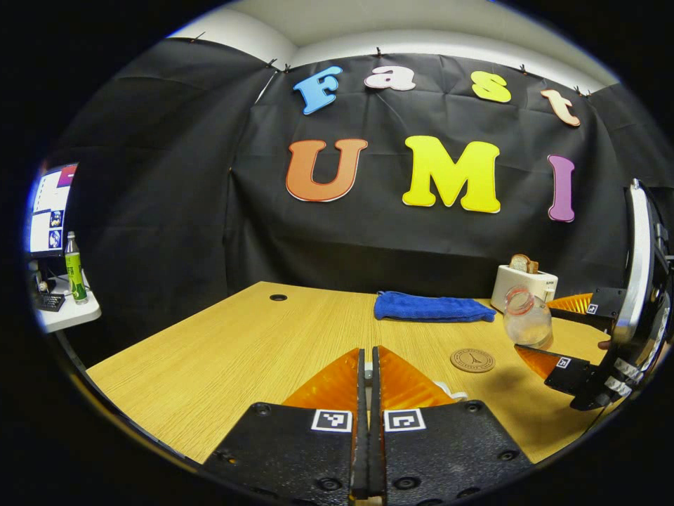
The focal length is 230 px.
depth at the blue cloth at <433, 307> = 550 mm.
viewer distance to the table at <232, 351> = 323 mm.
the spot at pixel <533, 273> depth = 448 mm.
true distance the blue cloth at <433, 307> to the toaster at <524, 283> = 269 mm.
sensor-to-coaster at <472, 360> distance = 303 mm.
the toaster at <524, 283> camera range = 429 mm.
